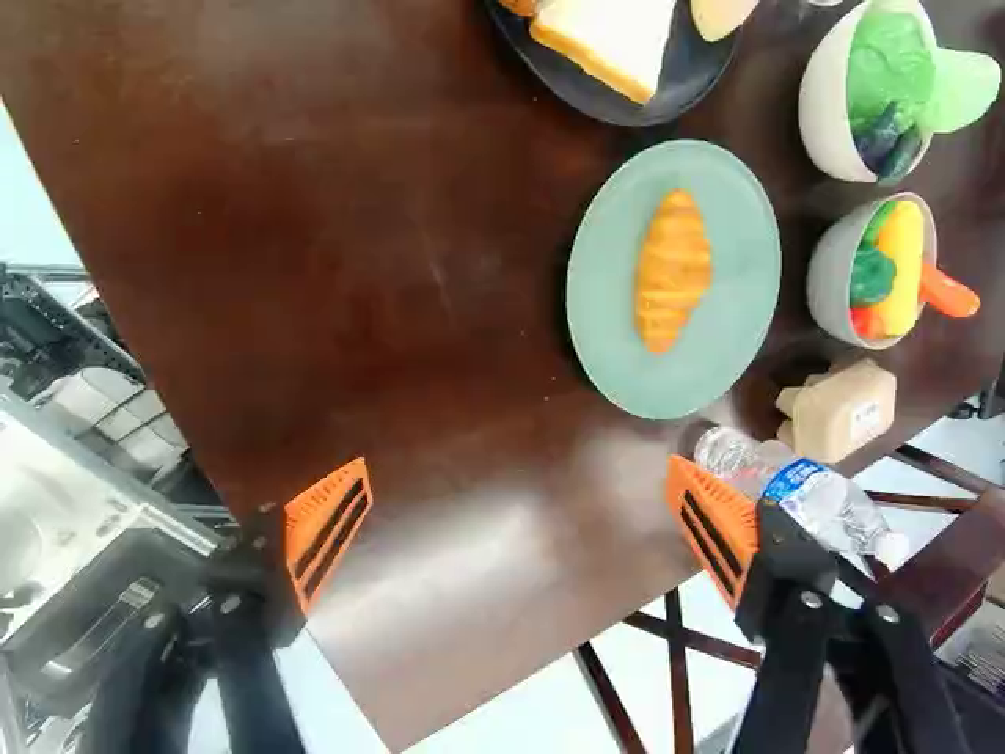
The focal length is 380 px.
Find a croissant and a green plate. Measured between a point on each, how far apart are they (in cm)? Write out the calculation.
Croissant: at (674, 272), depth ≈ 33.1 cm
Green plate: at (605, 300), depth ≈ 35.5 cm
Gap in the image plane ≈ 5.9 cm
Depth gap = 35.5 − 33.1 = 2.4 cm
Straight-line distance = √(gap in the image plane² + depth gap²) = √(5.9² + 2.4²) = 6.4 cm
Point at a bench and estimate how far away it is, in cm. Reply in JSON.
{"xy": [237, 283], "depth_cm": 25.3}
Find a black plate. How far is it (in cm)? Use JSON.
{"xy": [691, 82], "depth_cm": 32.7}
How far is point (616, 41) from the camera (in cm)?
28.4
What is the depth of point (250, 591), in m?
0.11
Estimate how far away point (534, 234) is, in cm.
32.2
